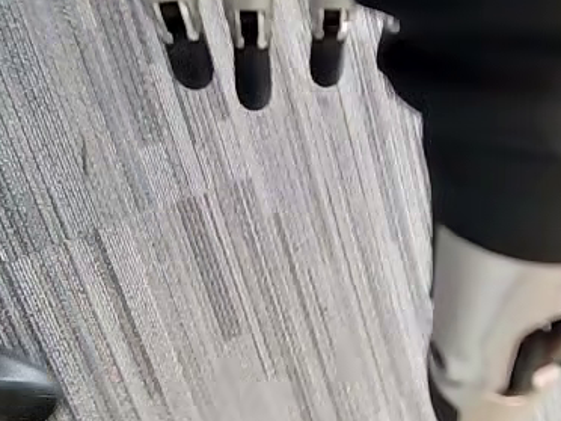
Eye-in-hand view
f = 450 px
Query: Depth of the surface at [282, 384] from the viewer in meters?
Result: 0.757
Query: What depth does the camera see the surface at [65, 17] at in meters?
Result: 0.538
Query: From this vantage point, how far off is the surface at [201, 254] in meters?
Result: 0.660
